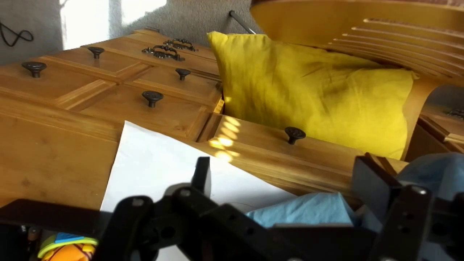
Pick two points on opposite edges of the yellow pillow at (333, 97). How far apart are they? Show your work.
True size ≈ 35.6 cm
Edges: (218, 67), (402, 115)
Size in pixels = √((402 − 218)² + (115 − 67)²) = 190 px
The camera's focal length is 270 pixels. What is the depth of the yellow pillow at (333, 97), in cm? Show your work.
Depth = focal length × true size / size in pixels = 270 × 35.6 / 190 = 50.6 cm
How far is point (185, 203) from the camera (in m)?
0.108
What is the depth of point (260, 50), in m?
0.519
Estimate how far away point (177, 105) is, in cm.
44.0
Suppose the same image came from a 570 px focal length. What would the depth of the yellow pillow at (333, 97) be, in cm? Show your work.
Depth = focal length × true size / size in pixels = 570 × 35.6 / 190 = 106.8 cm
